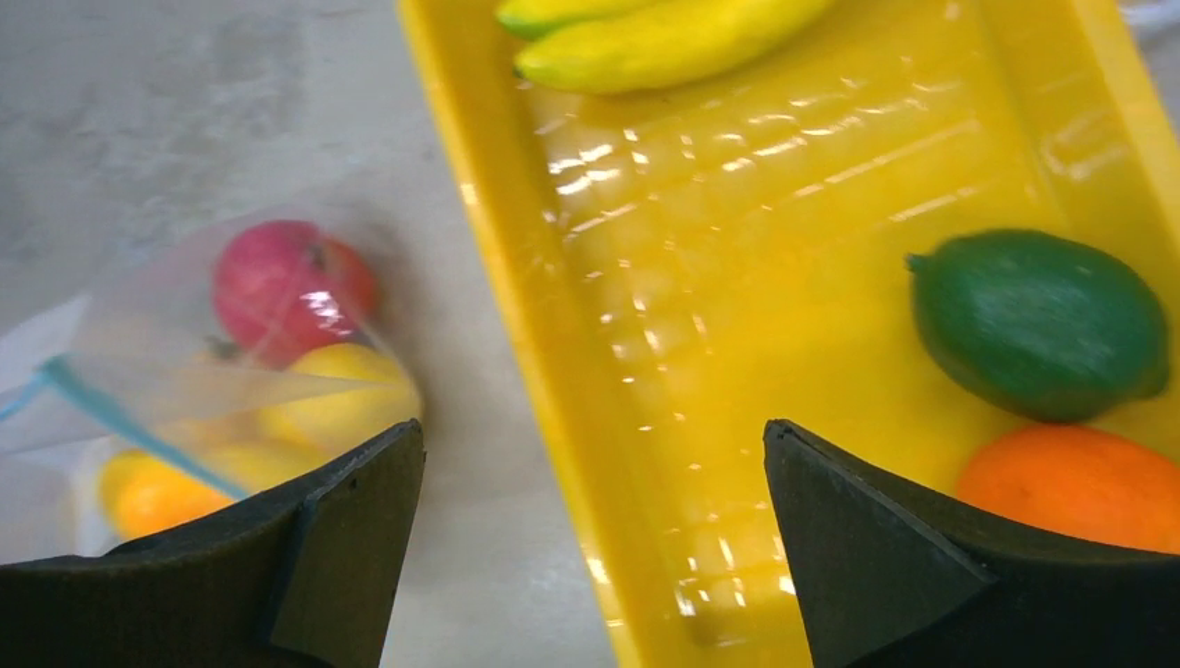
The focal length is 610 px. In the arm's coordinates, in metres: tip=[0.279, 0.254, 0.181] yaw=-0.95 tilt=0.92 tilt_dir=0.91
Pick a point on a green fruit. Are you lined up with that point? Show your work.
Green fruit: at (1038, 313)
Spot straight below the gripper: (710, 412)
Offset right in the image ≈ 0.123 m
Offset up in the image ≈ 0.038 m
Image right, in the arm's axes = (cos(yaw), sin(yaw)) = (cos(-0.95), sin(-0.95)) = (0.582, -0.813)
Image up, in the arm's axes = (-sin(yaw), cos(yaw)) = (0.813, 0.582)
Move = offset right × image right + offset up × image up = 0.123 × (0.582, -0.813) + 0.038 × (0.813, 0.582) = (0.102, -0.078) m
Target = tip + move = (0.279, 0.254) + (0.102, -0.078) = (0.381, 0.176) m
Length of the move = √(0.102² + (-0.078)²) = 0.128 m
Lined up (within 0.02 m)? 0.128 ≥ 0.02, so no
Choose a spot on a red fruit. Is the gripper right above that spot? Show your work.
Red fruit: at (297, 288)
Spot straight below the gripper: (710, 412)
Offset right in the image ≈ -0.190 m
Offset up in the image ≈ 0.061 m
Image right, in the arm's axes = (cos(yaw), sin(yaw)) = (cos(-0.95), sin(-0.95)) = (0.582, -0.813)
Image up, in the arm's axes = (-sin(yaw), cos(yaw)) = (0.813, 0.582)
Move = offset right × image right + offset up × image up = -0.190 × (0.582, -0.813) + 0.061 × (0.813, 0.582) = (-0.061, 0.190) m
Target = tip + move = (0.279, 0.254) + (-0.061, 0.190) = (0.218, 0.444) m
Length of the move = √((-0.061)² + 0.190²) = 0.200 m
Lined up (within 0.02 m)? 0.200 ≥ 0.02, so no
